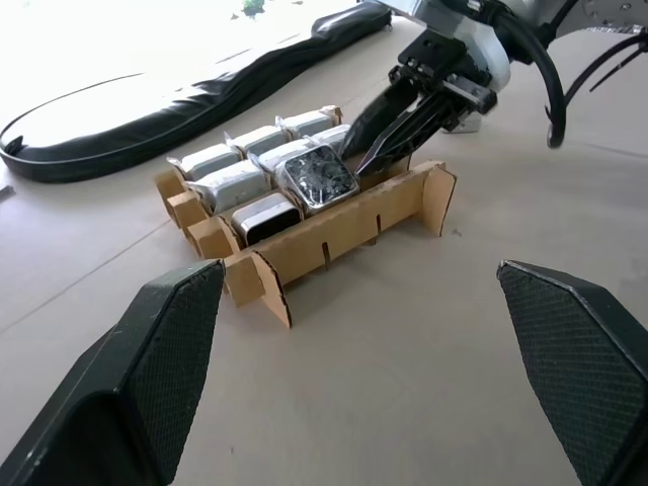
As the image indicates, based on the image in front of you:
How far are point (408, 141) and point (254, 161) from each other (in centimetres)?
10.8

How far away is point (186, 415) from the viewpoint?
0.078m

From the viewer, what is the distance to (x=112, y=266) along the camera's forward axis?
283mm

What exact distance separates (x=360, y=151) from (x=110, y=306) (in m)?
0.195

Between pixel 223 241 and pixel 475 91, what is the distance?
182 mm

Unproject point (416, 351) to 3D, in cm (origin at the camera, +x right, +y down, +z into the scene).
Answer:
(5.0, 5.6, 21.4)

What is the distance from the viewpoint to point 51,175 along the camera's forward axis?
0.380 metres

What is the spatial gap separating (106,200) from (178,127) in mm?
108

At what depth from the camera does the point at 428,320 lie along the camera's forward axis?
0.229 m

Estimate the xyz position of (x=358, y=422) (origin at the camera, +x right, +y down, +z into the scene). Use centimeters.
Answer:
(1.7, 8.2, 18.7)

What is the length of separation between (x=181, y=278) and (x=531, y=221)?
0.270 meters

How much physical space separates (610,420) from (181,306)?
0.248 feet

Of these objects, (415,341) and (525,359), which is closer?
(525,359)

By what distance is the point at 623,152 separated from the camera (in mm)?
335

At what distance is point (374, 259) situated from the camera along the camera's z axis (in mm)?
273

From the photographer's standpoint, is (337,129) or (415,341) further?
(337,129)

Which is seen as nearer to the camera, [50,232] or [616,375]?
[616,375]

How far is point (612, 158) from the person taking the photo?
0.330 meters

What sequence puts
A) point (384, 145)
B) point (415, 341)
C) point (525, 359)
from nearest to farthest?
point (525, 359)
point (415, 341)
point (384, 145)

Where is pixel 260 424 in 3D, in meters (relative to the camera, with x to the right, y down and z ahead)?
(-0.029, 0.084, 0.189)

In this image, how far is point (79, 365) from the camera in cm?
6.2

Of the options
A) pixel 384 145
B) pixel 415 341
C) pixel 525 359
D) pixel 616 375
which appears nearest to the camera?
pixel 616 375

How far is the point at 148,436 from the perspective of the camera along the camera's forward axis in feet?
0.208
